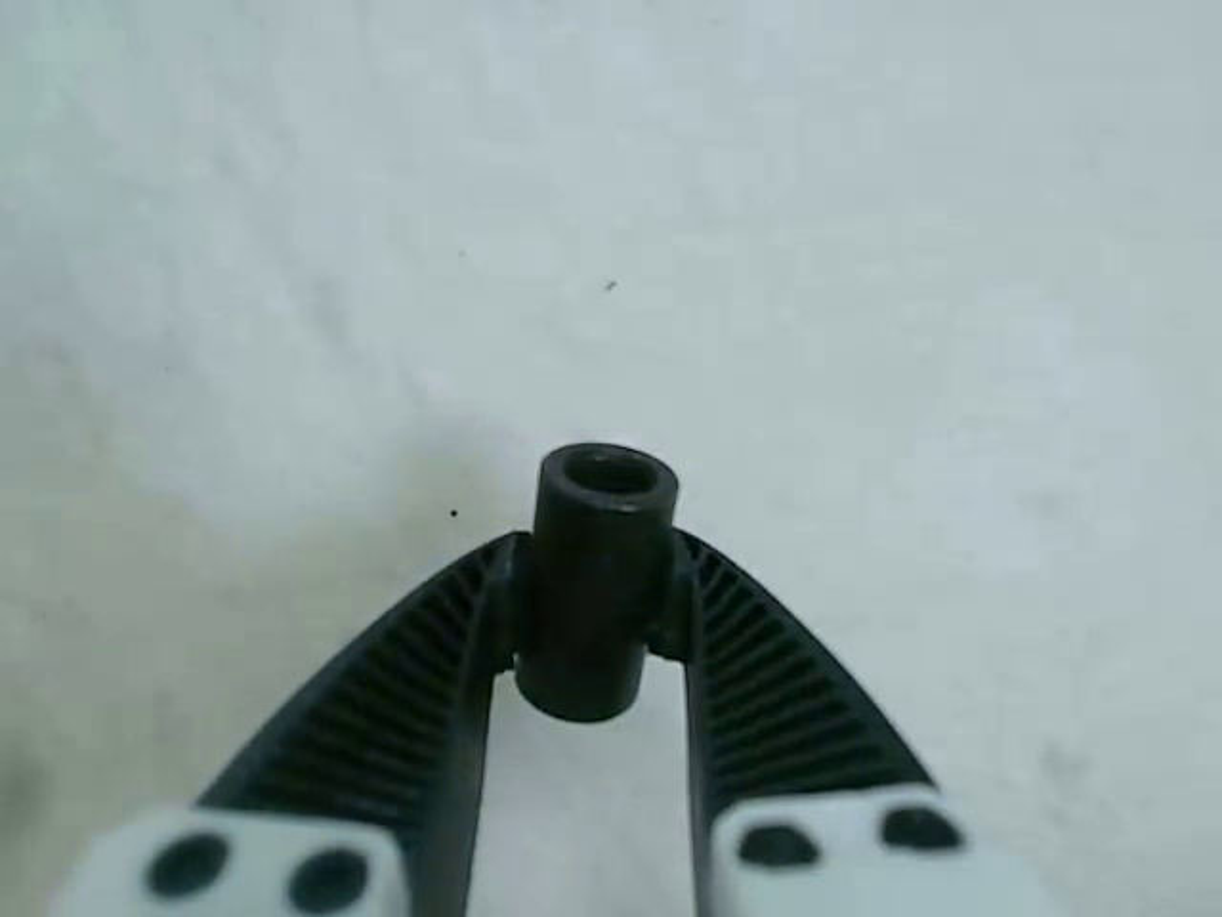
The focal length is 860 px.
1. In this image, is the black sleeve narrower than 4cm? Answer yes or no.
Yes.
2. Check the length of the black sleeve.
4.1cm.
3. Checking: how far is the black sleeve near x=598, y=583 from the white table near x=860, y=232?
8.8cm.
